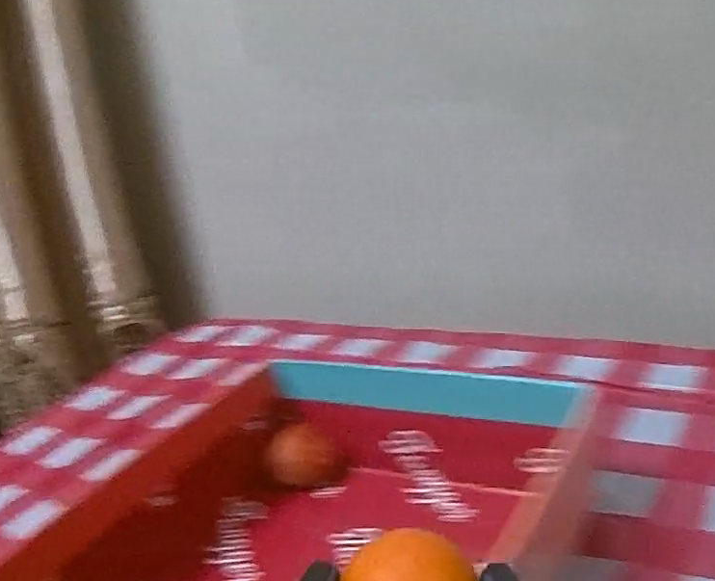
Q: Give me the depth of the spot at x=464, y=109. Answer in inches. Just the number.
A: 20.1
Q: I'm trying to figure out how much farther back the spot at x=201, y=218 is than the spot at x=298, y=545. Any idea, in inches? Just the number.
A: 15.6
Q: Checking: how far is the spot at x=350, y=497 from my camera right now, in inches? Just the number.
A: 12.9
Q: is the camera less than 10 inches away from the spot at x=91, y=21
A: Nope.
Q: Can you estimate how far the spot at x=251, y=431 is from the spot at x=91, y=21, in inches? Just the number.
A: 21.8
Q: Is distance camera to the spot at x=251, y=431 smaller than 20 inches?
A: Yep.
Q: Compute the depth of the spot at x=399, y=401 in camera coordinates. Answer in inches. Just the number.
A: 12.9
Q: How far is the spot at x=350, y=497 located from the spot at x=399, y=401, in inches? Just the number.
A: 2.0
